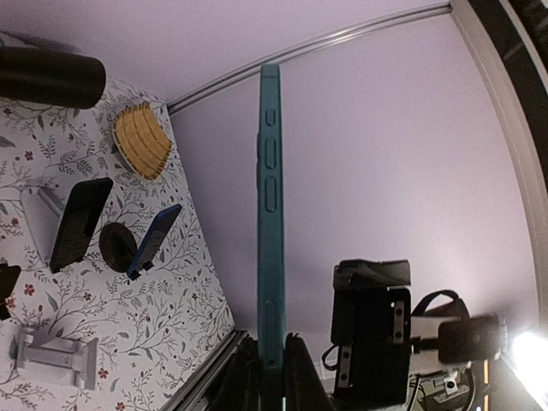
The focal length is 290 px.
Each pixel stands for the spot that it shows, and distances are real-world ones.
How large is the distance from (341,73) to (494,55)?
45.7 cm

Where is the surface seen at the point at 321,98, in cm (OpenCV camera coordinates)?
(13.9, -28.7, 76.8)

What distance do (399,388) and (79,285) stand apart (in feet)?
1.431

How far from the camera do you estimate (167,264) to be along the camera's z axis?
60.8cm

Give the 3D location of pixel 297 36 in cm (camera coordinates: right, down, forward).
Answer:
(7.1, -45.0, 70.9)

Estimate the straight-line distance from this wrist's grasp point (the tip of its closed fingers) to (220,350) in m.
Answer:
0.678

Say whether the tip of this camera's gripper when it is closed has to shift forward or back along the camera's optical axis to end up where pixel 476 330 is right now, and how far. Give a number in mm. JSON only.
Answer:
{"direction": "forward", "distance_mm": 67}

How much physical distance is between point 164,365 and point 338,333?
417 mm

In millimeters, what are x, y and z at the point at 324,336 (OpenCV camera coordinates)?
(155, 395, 788)

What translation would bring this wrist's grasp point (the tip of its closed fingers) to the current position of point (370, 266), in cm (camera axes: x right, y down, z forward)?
(6.2, -1.1, 7.9)

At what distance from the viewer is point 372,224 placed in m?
0.749

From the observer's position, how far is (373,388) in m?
0.191

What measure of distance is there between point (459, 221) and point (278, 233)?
0.796 metres

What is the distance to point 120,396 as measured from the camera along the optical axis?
0.347 m

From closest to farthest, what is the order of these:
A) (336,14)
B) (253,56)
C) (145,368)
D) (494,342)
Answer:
(494,342), (145,368), (336,14), (253,56)

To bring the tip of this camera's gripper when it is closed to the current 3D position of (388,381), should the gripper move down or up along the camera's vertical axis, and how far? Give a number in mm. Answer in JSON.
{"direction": "down", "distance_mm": 84}

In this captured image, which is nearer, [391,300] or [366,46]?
[391,300]

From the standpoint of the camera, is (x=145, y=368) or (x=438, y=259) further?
(x=438, y=259)

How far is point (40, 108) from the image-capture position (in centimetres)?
37.2

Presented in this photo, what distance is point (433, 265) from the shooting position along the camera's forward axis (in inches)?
28.00

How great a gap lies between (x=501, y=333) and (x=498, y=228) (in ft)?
2.339

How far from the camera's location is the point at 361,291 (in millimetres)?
236

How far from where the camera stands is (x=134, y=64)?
0.586m

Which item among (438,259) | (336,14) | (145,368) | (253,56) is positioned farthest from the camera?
(253,56)

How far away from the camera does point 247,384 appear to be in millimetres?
65

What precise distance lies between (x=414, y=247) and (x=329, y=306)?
289 mm
